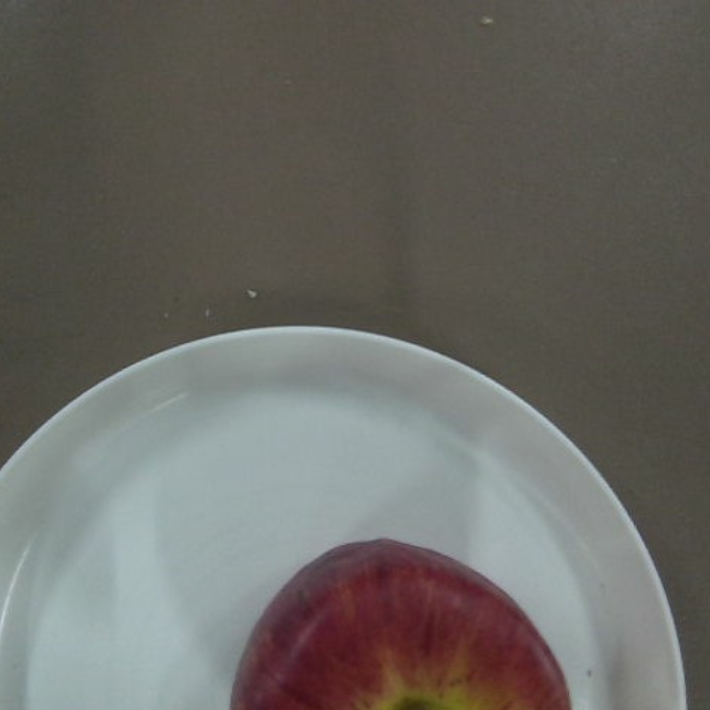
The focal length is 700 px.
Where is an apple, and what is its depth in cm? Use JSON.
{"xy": [400, 646], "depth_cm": 13.0}
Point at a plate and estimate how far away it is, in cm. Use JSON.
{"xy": [147, 511], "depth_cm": 18.2}
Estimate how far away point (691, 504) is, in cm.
18.5
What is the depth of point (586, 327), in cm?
18.9
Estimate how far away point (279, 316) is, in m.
0.19
